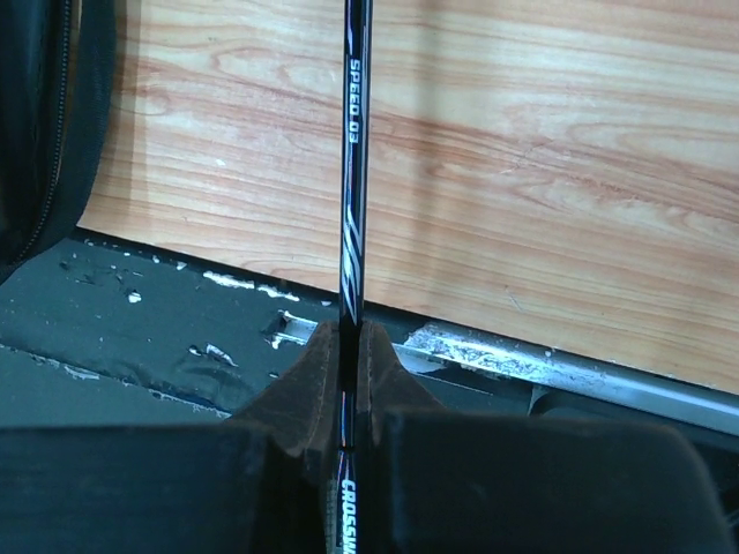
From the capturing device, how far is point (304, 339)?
0.651ft

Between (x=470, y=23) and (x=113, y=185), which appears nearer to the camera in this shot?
(x=470, y=23)

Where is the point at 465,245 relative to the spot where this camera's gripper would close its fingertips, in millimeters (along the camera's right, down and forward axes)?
(46, -28, 27)

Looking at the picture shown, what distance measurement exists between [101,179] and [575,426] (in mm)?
202

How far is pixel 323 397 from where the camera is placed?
0.088 meters

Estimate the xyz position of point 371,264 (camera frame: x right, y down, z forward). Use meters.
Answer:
(0.000, -0.004, 0.184)

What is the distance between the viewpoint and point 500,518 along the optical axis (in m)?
0.031

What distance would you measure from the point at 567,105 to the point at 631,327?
0.080m

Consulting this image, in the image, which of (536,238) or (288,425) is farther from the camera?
(536,238)

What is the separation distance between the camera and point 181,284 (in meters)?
0.199

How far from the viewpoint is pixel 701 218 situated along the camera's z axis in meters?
0.161

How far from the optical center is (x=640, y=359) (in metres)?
0.180

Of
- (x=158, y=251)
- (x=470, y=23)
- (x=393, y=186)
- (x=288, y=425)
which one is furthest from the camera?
(x=158, y=251)

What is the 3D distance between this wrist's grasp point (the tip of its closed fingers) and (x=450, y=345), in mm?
60

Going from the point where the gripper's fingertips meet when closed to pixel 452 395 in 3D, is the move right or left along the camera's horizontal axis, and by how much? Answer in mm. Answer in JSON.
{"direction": "right", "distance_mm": 45}

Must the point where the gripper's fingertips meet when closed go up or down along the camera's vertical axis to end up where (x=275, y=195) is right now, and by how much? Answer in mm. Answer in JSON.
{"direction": "up", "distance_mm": 47}

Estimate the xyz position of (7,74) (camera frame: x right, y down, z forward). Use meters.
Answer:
(-0.114, -0.064, 0.150)

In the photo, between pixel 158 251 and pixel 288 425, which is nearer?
pixel 288 425

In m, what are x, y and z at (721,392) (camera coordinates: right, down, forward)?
(0.125, 0.041, 0.181)

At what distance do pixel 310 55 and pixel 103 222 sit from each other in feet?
0.353

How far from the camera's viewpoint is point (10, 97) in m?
0.152

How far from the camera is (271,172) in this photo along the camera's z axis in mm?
178

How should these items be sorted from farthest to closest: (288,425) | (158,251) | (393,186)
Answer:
(158,251)
(393,186)
(288,425)

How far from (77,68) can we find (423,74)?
0.119 meters

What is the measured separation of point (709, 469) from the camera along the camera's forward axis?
0.598 ft

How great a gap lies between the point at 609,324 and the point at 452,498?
16.6 cm

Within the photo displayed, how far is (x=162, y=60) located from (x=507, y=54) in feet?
0.384
